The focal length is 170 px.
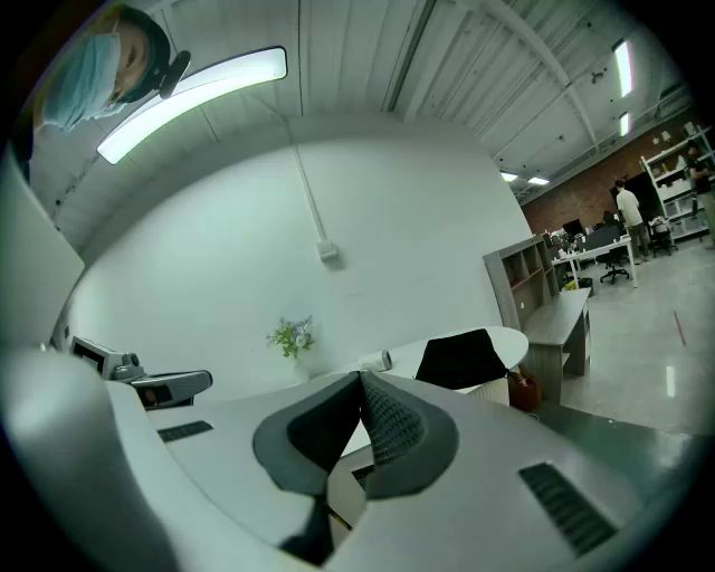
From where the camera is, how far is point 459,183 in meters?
1.166

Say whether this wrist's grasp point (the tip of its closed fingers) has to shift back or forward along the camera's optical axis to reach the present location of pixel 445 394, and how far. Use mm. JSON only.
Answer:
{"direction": "back", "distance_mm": 36}

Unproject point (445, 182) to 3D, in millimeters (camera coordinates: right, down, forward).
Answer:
(673, -821, 1134)

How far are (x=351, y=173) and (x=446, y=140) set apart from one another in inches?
47.41

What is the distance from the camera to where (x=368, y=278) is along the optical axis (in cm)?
89.9

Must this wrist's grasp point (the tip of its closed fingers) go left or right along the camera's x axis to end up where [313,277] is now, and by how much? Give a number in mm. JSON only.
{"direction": "left", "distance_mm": 232}

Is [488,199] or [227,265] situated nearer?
[227,265]

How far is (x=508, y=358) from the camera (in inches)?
13.88

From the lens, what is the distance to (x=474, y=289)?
100.6 cm

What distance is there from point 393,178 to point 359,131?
1.866 ft

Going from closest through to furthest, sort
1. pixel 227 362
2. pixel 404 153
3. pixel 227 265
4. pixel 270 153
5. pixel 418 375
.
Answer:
pixel 418 375 < pixel 227 362 < pixel 227 265 < pixel 270 153 < pixel 404 153

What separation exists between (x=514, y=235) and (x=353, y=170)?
4.913 feet

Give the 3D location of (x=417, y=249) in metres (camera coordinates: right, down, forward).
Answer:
(0.345, -0.222, 0.978)

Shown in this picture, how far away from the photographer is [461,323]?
3.115 feet

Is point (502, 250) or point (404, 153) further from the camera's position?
point (404, 153)

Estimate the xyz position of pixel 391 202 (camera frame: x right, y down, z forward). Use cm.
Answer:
(20.2, -53.4, 100.6)

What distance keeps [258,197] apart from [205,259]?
19.18 inches

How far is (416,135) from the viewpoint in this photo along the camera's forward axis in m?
1.200

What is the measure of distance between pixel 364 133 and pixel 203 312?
5.521ft

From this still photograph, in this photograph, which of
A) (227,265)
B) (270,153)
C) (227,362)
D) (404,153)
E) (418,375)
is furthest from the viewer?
(404,153)

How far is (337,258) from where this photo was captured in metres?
0.891

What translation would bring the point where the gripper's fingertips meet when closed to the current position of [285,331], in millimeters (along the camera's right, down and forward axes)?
(-316, 141, 583)

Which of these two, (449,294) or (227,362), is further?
(449,294)

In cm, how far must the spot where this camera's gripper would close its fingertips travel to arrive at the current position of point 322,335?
75.8

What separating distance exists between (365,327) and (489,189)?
5.565 feet

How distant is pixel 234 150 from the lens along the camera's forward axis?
2.953 ft

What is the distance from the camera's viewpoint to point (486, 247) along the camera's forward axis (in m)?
1.091
